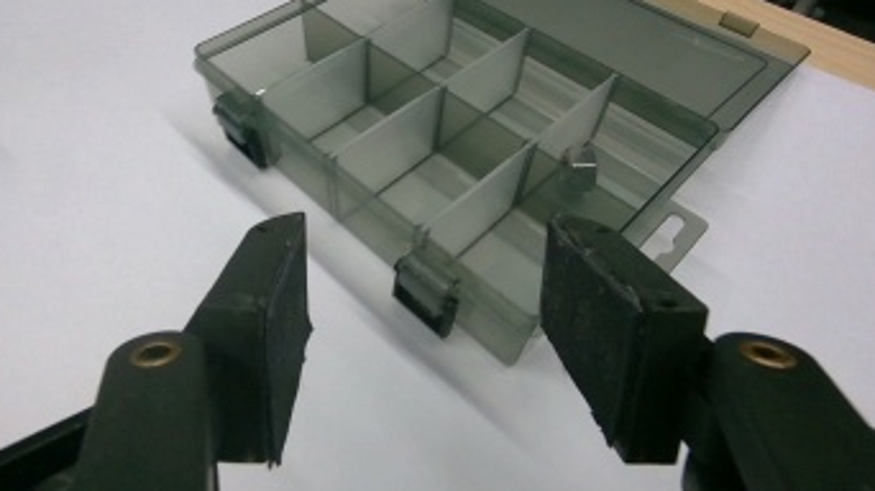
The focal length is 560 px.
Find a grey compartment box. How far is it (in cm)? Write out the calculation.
Position in the image: (500, 24)
Edges: (295, 1), (698, 235)
Size in pixels = √((698 - 295)² + (235 - 1)²) = 466 px
True size ≈ 21.4 cm
Distance = focal length · true size / size in pixels = 560 · 21.4 / 466 = 25.7 cm
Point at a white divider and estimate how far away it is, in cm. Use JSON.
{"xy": [318, 95], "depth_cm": 26.3}
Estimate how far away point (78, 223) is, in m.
0.24
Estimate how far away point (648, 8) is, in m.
0.35
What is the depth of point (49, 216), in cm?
24.8
